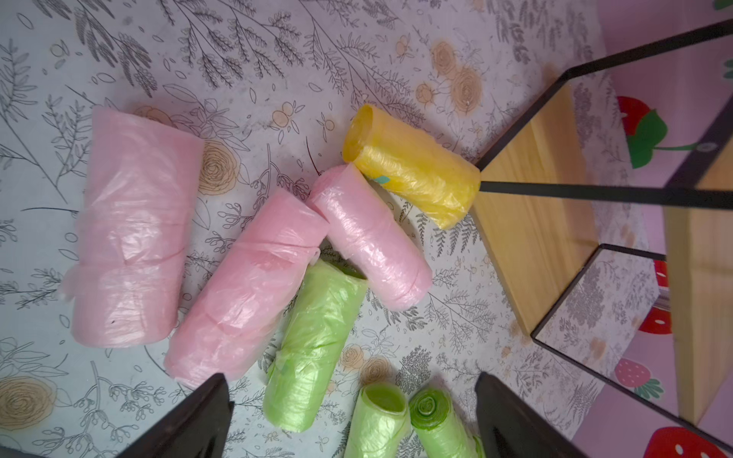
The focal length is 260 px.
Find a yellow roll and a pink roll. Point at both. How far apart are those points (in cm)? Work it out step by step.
Yellow roll: pixel (393, 151), depth ~ 20.9 cm
Pink roll: pixel (367, 237), depth ~ 21.4 cm
Offset in the image plane ~ 6.9 cm
Depth offset = 21.4 - 20.9 = 0.5 cm
Distance = sqrt(offset in the image plane**2 + depth offset**2) = sqrt(6.9**2 + 0.5**2) = 6.9 cm
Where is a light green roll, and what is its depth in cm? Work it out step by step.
Location: (380, 420)
Opposite edges: (352, 417), (409, 430)
Size in the image = sqrt((409 - 352)**2 + (430 - 417)**2) = 58 px
Actual size ~ 6.2 cm
Distance from the camera = focal length * actual size / size in the image = 260 * 6.2 / 58 = 27.8 cm
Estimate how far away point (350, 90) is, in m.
0.23
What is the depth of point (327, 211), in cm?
20.1
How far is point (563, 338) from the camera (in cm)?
46.5
